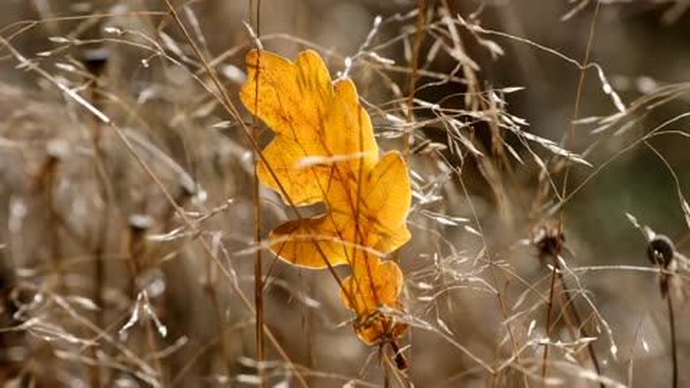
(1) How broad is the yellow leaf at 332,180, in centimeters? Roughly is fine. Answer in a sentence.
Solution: The span of the yellow leaf at 332,180 from edge to edge is 5 centimetres.
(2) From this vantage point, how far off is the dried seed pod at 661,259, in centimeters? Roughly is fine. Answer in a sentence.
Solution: From the lens, the dried seed pod at 661,259 is about 60 centimetres away.
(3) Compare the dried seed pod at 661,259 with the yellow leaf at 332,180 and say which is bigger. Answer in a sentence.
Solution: Of the dried seed pod at 661,259 and the yellow leaf at 332,180, the bigger one in real life is the yellow leaf.
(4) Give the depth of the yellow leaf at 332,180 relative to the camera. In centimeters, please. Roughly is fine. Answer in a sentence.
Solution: In camera coordinates, the yellow leaf at 332,180 has a depth of 54 centimetres.
